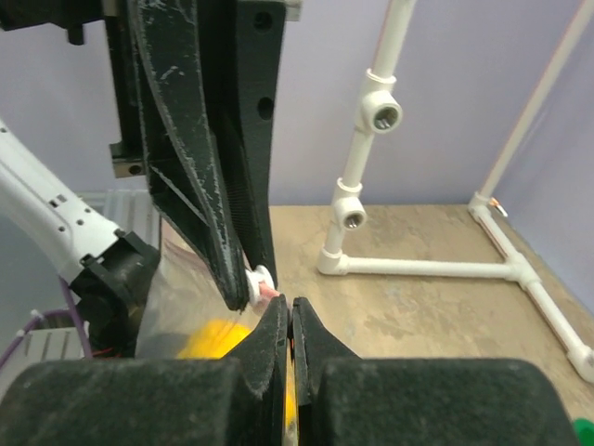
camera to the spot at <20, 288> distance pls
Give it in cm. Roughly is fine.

53cm

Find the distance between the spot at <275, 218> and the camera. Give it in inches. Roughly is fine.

29in

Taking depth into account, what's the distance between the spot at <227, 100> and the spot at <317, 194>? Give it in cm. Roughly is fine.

65cm

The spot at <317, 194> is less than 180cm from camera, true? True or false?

true

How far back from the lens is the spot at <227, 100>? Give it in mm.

165mm

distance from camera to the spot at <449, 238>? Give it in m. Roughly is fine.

0.78m

